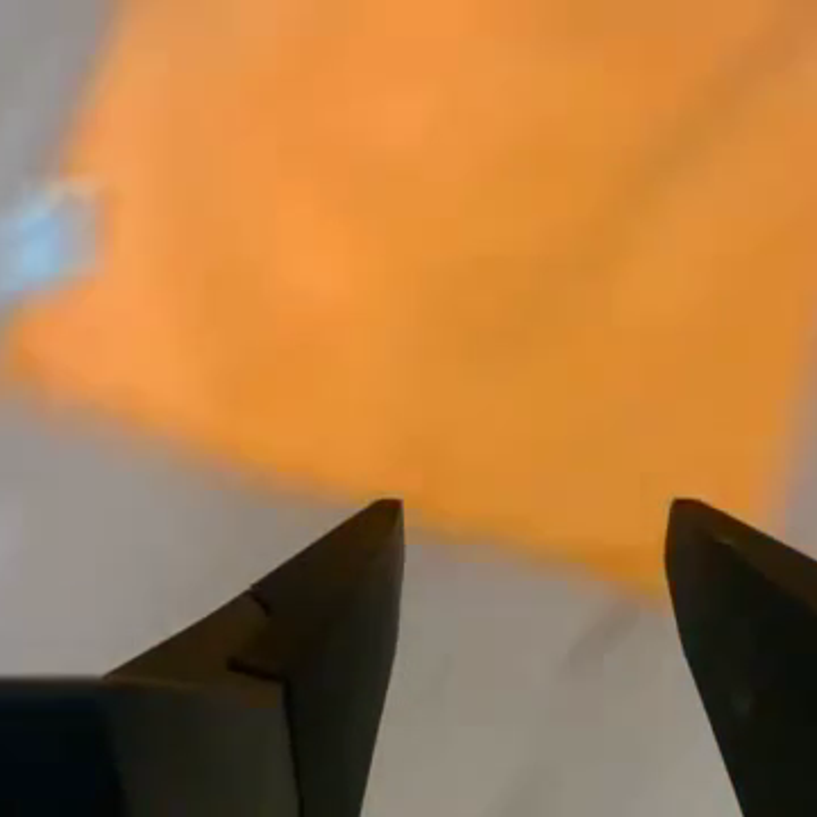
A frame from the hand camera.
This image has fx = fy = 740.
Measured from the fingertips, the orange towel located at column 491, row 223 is 0.10 meters away.
